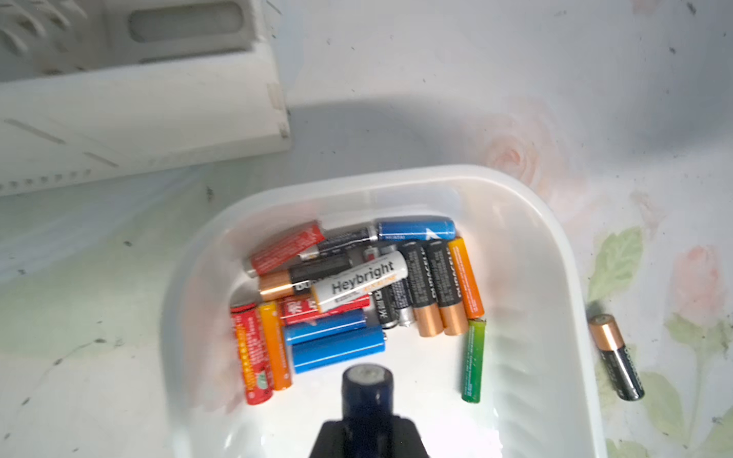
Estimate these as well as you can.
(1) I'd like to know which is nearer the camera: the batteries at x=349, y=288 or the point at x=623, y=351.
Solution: the batteries at x=349, y=288
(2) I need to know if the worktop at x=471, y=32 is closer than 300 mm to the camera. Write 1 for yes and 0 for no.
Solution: 1
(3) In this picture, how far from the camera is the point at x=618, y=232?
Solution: 215 mm
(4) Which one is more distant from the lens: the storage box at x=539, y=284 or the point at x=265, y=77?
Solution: the storage box at x=539, y=284
